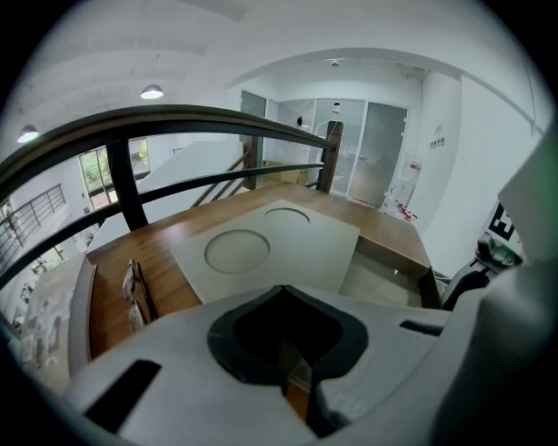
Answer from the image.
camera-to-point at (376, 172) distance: 2.70 m.
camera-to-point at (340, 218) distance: 0.38 m.
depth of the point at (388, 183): 2.60 m.
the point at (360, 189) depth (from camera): 3.09 m.
